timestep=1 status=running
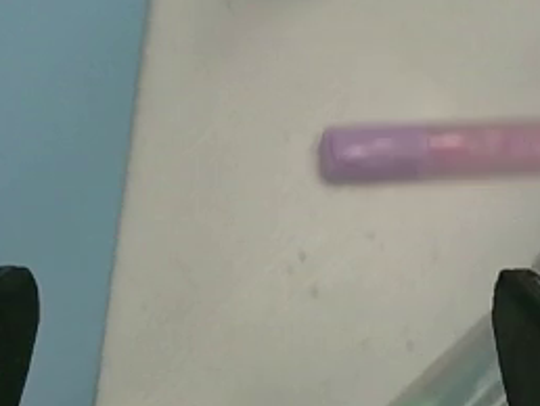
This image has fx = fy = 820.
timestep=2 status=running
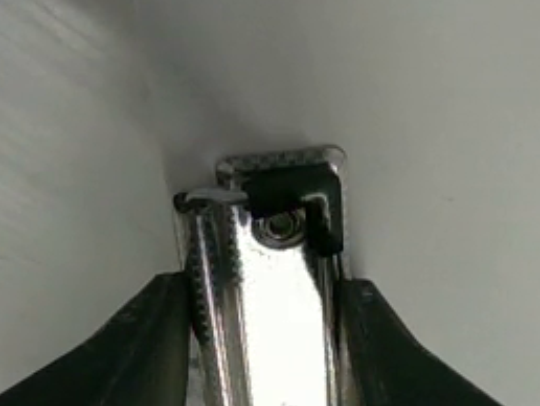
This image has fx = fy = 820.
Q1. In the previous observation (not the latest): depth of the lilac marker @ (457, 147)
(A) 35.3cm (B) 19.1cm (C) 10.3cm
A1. (A)

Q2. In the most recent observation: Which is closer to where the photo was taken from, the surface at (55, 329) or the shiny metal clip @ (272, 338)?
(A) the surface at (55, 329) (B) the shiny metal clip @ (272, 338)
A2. (B)

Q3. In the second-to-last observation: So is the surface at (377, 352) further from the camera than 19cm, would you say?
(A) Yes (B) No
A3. (A)

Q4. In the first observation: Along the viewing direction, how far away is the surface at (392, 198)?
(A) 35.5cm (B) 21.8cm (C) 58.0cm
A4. (A)

